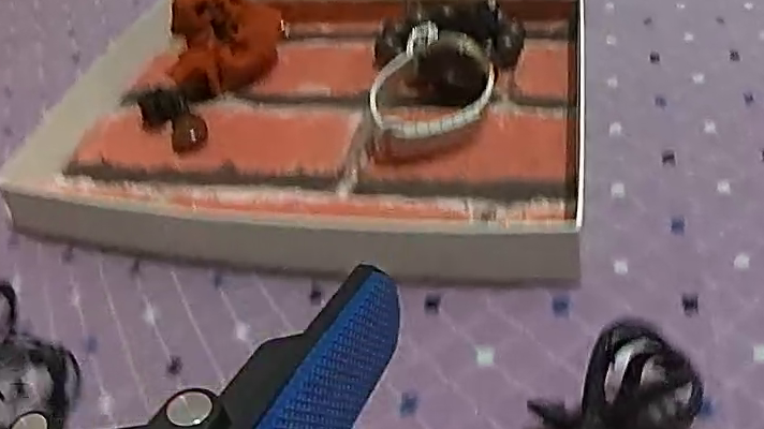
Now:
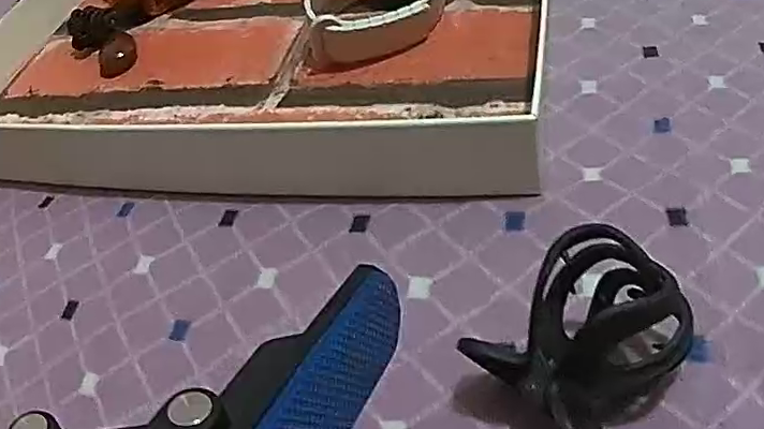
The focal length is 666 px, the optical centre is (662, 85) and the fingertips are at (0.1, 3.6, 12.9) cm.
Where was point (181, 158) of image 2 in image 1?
[264, 239]
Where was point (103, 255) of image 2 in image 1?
[201, 321]
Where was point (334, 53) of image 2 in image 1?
[396, 149]
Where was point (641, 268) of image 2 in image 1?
[665, 353]
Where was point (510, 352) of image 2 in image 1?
[563, 410]
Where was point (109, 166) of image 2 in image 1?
[194, 241]
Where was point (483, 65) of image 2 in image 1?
[527, 167]
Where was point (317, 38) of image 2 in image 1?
[382, 138]
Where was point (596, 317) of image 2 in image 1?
[630, 386]
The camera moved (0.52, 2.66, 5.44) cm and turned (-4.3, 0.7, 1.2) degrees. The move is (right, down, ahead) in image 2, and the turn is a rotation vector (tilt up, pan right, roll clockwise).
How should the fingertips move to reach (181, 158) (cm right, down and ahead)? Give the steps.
Match in image 1: (264, 239)
Lens distortion: too large to triangulate
Depth by eye ≈ 19.0 cm
Right of the camera ≈ -17.1 cm
Down from the camera ≈ 2.6 cm
Offset = (right, down, depth) − fingertips = (-17.1, 2.6, 19.0) − (0.1, 3.6, 12.9) = (-17.2, -1.0, 6.1) cm
If I closed now, would that point be between the fingertips? no
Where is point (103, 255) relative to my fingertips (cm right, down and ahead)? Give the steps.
Match in image 1: (201, 321)
Lens distortion: too large to triangulate
Depth by eye ≈ 16.9 cm
Right of the camera ≈ -20.1 cm
Down from the camera ≈ 6.1 cm
Offset = (right, down, depth) − fingertips = (-20.1, 6.1, 16.9) − (0.1, 3.6, 12.9) = (-20.2, 2.5, 4.0) cm
If I closed now, would that point be between the fingertips? no
